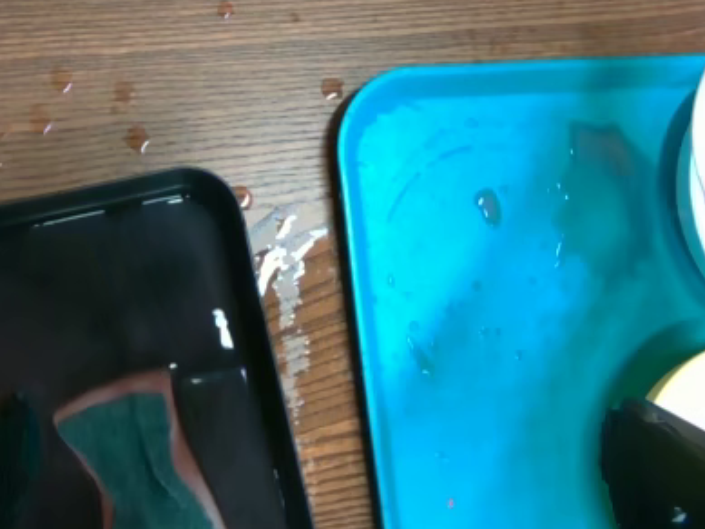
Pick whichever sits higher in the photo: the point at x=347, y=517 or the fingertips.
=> The fingertips are higher in the photo.
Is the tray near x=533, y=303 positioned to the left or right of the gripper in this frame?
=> Should be right.
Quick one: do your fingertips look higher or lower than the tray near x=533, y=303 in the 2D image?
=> The fingertips are lower in the 2D image.
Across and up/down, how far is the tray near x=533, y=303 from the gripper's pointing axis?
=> It's 12.5 centimetres to the right and 12.6 centimetres down in the gripper's frame.
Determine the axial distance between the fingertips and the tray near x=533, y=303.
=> 21.5 centimetres ahead.
